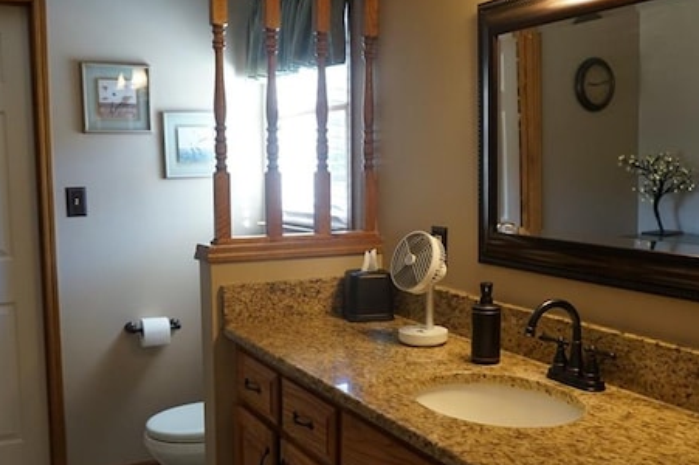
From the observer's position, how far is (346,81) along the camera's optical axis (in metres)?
2.78

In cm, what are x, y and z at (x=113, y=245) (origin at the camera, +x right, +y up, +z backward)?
(-102, -6, -327)

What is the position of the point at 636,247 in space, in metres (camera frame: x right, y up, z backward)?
(0.61, -0.03, -1.63)

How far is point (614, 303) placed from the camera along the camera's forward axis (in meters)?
1.70

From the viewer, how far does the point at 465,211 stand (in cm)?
218

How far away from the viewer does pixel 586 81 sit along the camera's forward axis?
1754 millimetres

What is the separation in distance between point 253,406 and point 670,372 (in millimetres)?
1182

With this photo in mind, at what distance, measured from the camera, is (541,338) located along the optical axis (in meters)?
1.80

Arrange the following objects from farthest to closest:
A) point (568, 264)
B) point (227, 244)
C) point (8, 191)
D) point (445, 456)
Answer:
point (8, 191) > point (227, 244) > point (568, 264) > point (445, 456)

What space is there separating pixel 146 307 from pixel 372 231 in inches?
50.8

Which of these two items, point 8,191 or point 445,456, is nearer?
point 445,456

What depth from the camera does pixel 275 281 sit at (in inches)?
95.0

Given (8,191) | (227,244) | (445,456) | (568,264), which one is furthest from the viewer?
(8,191)

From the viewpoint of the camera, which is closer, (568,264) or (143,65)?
(568,264)

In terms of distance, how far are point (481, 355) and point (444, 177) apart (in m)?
0.62

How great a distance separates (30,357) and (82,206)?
0.69 m

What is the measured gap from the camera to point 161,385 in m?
3.41

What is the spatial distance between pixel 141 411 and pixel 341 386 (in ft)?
6.54

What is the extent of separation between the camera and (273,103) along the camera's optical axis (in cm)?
241

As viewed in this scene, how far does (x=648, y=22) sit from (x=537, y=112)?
39 cm

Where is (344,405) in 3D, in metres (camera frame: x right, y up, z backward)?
(-0.01, -0.37, -1.63)

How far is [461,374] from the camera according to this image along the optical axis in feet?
5.82

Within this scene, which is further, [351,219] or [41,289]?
[41,289]
